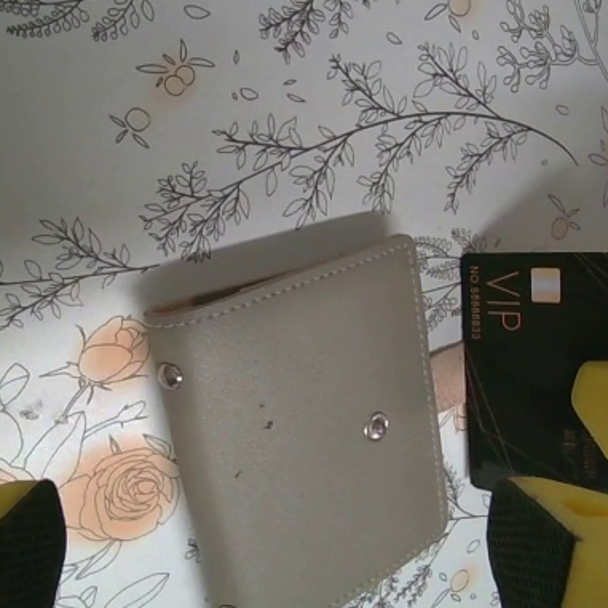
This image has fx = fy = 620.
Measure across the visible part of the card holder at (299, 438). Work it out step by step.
True size ≈ 11.4 cm
Opposite edges: (268, 236), (347, 601)
Apparent size = √((347 - 268)² + (601 - 236)²) = 373 px
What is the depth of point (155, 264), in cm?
15.8
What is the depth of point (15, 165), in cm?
14.0
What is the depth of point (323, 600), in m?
0.18
